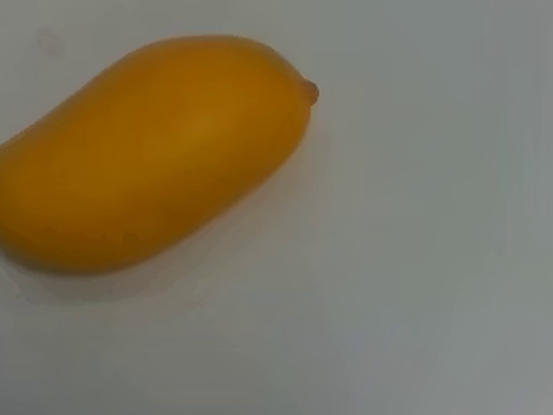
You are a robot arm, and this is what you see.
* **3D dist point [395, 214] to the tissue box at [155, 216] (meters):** No tissue box in view.
* **pixel of the orange mango:** [140, 154]
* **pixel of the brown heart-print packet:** Not in view.
